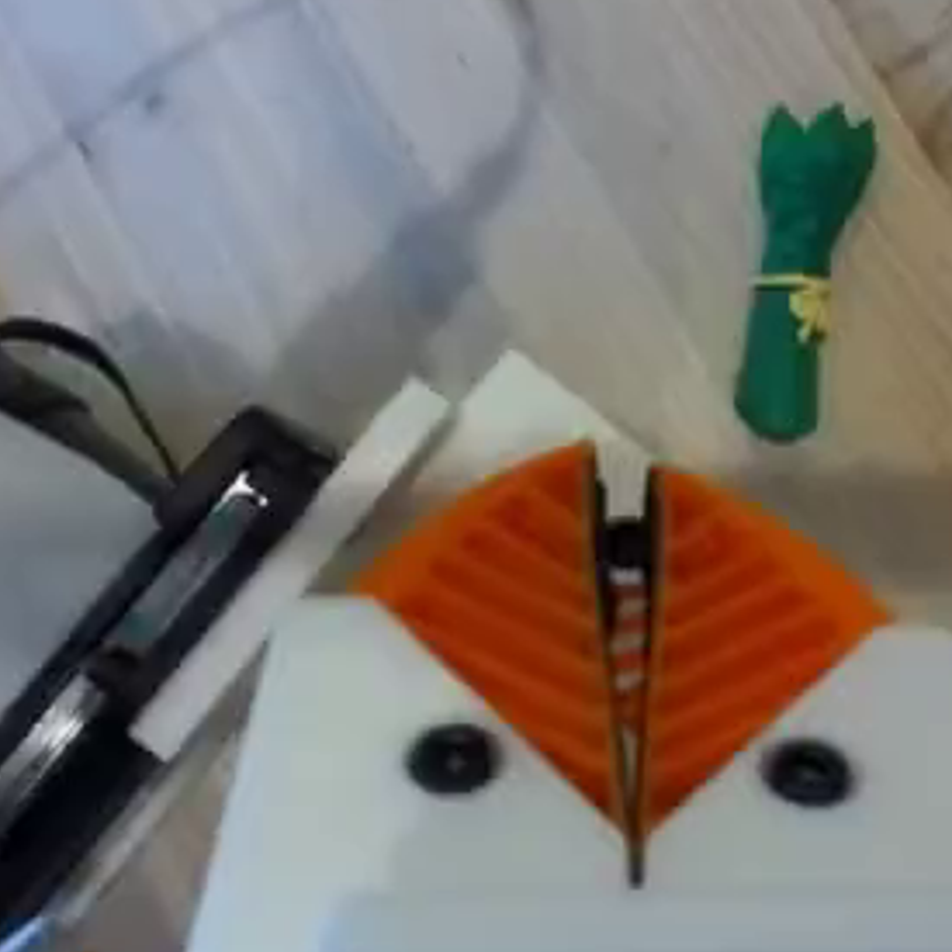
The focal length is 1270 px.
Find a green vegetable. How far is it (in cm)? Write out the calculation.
Pixel: (801, 268)
Edge pixels: (784, 439), (821, 109)
Span in the image = √((821 - 784)² + (439 - 109)²) = 332 px
Physical span ≈ 9.7 cm
Distance from the camera = focal length · physical span / span in the image = 1270 · 9.7 / 332 = 37.1 cm
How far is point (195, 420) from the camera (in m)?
0.399
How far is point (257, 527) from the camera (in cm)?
20.2
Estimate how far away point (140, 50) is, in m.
0.405
